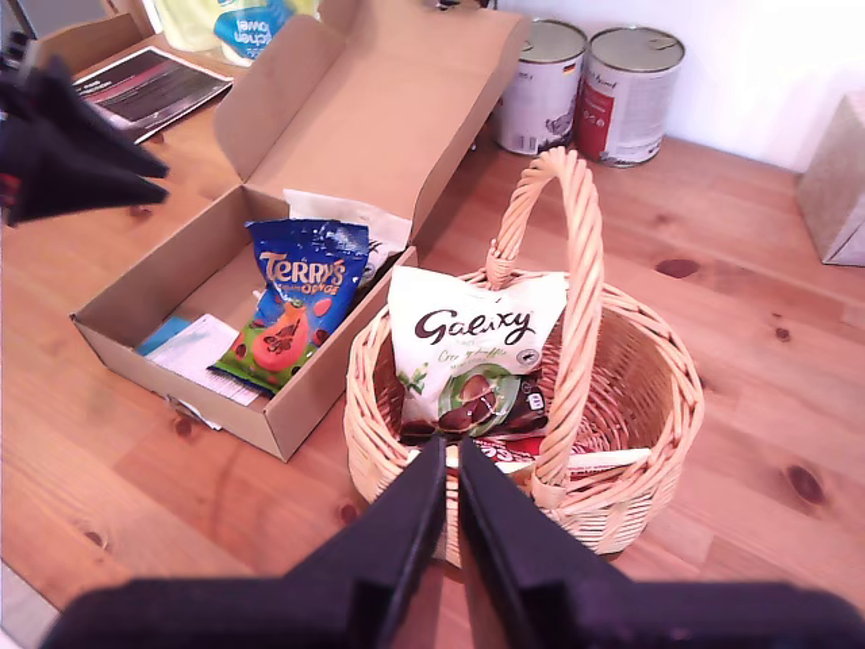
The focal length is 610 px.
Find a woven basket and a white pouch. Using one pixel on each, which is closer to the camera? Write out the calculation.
Woven basket: at (619, 384), depth ~ 45.7 cm
White pouch: at (469, 341), depth ~ 38.7 cm
Depths: 38.7 < 45.7
Closer to the camera: white pouch
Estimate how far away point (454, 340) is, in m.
0.388
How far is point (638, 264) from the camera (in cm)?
60.4
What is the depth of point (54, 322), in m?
0.570
